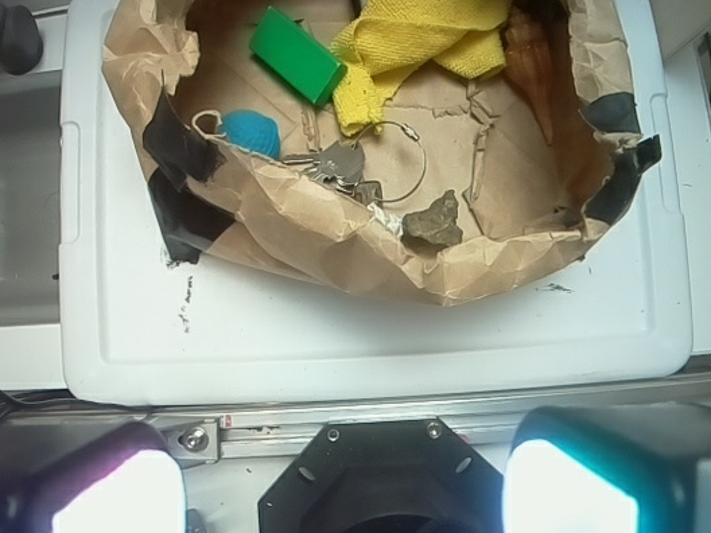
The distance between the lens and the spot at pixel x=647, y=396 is 288 mm.
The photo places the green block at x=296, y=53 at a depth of 276 mm.
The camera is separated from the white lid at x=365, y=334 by 281 mm.
